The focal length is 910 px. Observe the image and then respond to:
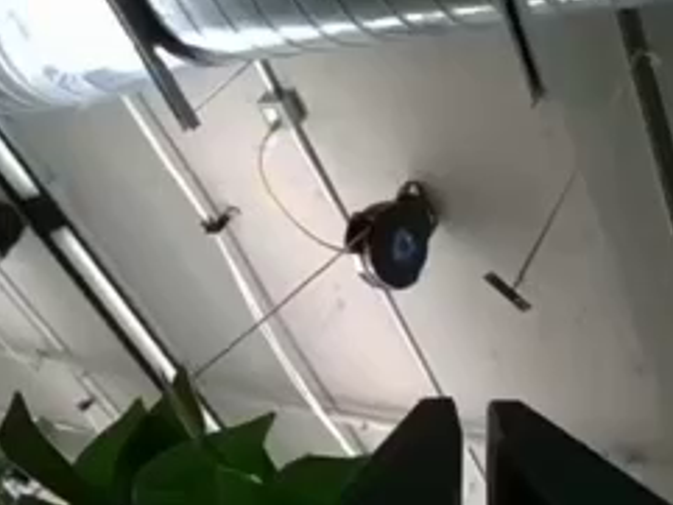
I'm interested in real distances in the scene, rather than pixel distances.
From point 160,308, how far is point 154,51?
2.120m

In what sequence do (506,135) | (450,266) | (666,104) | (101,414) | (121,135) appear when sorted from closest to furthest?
(666,104), (506,135), (450,266), (121,135), (101,414)

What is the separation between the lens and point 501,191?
234.9 cm

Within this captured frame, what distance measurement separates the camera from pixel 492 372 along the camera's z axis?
9.639 feet

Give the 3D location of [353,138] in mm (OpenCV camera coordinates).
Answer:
(51, -317, 2541)

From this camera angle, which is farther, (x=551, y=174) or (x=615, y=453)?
(x=615, y=453)

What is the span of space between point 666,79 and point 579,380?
1.140m

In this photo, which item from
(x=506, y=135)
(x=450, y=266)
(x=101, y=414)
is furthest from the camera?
(x=101, y=414)

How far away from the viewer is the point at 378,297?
298.5cm

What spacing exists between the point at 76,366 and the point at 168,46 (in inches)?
120.24

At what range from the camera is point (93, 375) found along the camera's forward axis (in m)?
4.581

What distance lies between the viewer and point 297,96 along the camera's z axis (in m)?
2.543

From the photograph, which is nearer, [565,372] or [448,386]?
[565,372]

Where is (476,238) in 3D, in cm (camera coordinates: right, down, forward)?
(39.7, -3.8, 253.8)

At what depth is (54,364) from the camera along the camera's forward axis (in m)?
4.713

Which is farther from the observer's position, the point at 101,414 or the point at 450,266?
the point at 101,414

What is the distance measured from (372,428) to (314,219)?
1.091 meters

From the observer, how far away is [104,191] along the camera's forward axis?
3.461 meters

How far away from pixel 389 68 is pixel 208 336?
6.122ft

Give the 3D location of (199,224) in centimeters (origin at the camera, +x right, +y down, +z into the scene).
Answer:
(-47.9, -9.6, 325.3)

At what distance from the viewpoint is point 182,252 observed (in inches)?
135.56

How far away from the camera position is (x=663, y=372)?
2.470 meters

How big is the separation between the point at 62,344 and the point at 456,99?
2982mm
